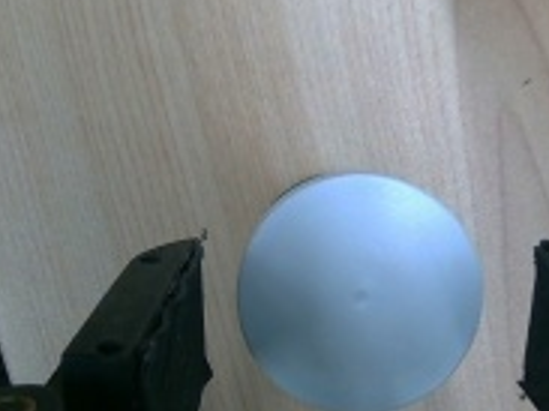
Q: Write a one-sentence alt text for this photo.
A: A round, silvery disc-topped object sits on a pale wooden surface between two black gripper fingers.
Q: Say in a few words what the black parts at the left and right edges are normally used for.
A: Gripping and holding objects
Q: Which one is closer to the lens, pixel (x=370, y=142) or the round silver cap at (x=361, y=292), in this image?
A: the round silver cap at (x=361, y=292)
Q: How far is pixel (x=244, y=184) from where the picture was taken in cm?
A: 15.7cm
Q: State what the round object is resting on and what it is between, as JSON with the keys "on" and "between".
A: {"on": "light wooden surface", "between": "two black gripper fingers"}
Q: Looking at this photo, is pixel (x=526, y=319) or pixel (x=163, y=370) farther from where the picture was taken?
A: pixel (x=526, y=319)
